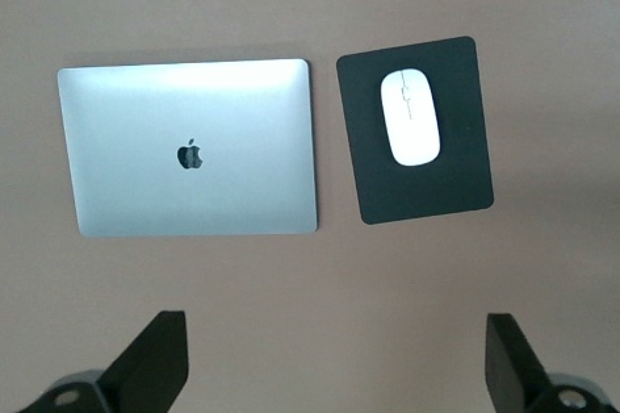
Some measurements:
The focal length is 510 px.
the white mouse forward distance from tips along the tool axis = 42.9 cm
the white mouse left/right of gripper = right
